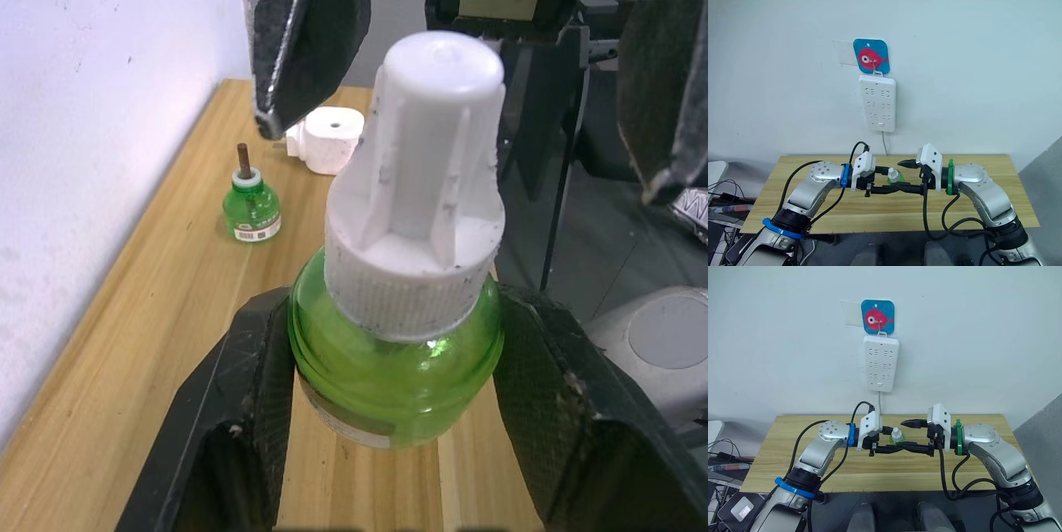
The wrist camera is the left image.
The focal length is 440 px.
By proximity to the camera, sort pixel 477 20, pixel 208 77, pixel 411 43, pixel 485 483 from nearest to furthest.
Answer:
1. pixel 411 43
2. pixel 477 20
3. pixel 485 483
4. pixel 208 77

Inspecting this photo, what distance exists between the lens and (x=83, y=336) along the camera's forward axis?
0.284 m

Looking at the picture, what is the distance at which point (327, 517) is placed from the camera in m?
0.215

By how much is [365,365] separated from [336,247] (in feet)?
0.069

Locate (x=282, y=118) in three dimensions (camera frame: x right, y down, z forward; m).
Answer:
(-0.010, -0.021, 0.067)

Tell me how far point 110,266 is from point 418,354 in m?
0.310

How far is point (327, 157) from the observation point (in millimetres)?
404

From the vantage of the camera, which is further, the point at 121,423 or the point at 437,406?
the point at 121,423

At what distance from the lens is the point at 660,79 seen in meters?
0.063

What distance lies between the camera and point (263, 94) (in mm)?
65

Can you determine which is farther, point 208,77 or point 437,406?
point 208,77

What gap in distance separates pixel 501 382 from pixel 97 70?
0.322 meters

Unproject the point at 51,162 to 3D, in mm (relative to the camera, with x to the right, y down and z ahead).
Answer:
(-174, -56, 256)

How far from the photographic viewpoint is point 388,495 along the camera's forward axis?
0.224 metres

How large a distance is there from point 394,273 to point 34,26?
0.280m

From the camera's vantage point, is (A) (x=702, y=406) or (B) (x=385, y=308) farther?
(A) (x=702, y=406)

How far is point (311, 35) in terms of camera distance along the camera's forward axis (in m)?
0.073

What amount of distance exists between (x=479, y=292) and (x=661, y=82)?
4.1 cm

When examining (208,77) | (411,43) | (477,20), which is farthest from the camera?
(208,77)

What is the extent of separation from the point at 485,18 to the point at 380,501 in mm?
216

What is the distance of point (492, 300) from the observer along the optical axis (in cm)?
8.0

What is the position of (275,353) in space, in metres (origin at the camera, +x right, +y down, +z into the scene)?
(-0.012, 0.015, 0.072)

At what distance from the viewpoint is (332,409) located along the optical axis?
0.255 feet
